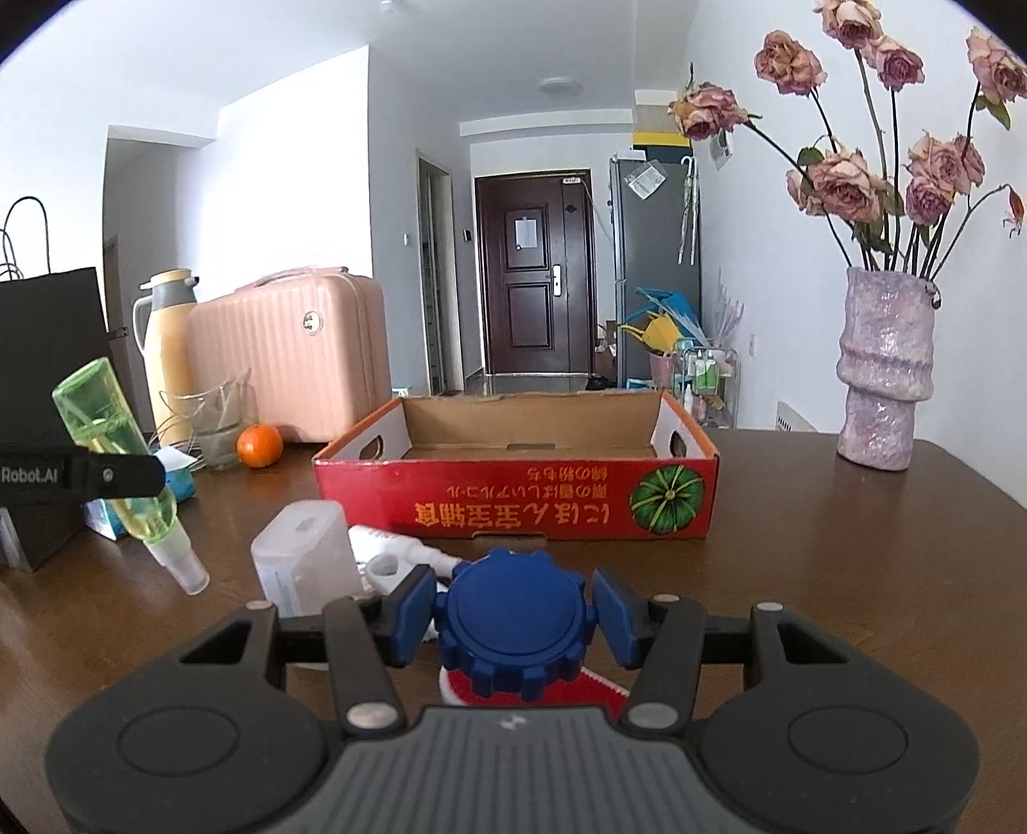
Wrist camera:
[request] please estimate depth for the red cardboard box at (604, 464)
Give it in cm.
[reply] about 35 centimetres
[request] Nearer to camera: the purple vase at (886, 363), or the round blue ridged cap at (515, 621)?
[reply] the round blue ridged cap
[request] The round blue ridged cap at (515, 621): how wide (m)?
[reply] about 0.04 metres
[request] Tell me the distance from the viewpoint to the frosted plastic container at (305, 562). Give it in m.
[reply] about 0.23 metres
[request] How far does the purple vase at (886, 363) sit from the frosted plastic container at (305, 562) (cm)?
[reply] about 60 centimetres
